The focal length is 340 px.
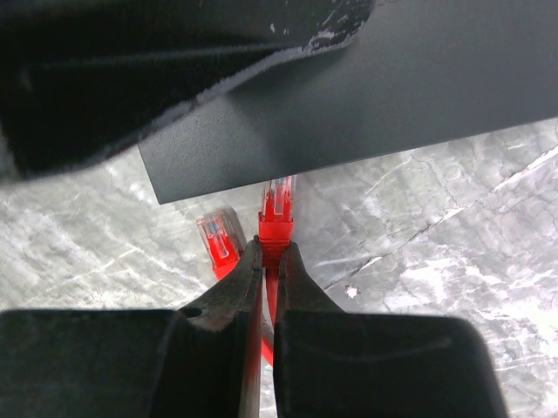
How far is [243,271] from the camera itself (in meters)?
0.10

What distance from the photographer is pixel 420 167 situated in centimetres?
14.0

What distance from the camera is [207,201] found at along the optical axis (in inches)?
5.65

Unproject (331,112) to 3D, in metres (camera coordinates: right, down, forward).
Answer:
(0.015, -0.030, 0.108)

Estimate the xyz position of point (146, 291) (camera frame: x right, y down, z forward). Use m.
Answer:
(-0.064, 0.039, 0.158)

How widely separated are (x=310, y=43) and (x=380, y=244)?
9.8cm

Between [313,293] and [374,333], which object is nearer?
[374,333]

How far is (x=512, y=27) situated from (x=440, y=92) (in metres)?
0.03

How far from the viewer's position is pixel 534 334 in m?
0.17

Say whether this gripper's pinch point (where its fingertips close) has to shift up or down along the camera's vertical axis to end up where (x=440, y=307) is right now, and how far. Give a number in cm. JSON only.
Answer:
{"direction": "down", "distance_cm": 3.0}

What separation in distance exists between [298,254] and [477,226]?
0.278 ft

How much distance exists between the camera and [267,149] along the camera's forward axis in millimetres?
113

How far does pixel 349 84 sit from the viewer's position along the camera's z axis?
0.10 meters

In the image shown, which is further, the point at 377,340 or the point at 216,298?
the point at 216,298

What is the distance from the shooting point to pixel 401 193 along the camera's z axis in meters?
0.14

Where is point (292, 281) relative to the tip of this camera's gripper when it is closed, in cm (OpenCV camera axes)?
(0.7, 0.2, -5.3)

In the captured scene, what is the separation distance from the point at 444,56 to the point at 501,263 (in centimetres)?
10.4

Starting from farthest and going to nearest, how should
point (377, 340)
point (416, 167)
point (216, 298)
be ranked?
1. point (416, 167)
2. point (216, 298)
3. point (377, 340)

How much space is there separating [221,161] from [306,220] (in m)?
0.05

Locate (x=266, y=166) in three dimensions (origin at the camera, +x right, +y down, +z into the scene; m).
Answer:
(-0.006, -0.014, 0.116)

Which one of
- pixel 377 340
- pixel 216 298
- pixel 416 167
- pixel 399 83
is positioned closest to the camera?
pixel 377 340

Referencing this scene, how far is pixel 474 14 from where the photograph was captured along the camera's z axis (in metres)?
0.10

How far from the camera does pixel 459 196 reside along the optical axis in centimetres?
14.5

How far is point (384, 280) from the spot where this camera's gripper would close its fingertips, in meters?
0.05

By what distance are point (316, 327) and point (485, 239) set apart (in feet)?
0.48

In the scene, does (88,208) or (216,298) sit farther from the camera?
(88,208)

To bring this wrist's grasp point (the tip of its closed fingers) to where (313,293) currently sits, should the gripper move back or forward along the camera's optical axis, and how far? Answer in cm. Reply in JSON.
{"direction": "back", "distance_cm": 6.1}
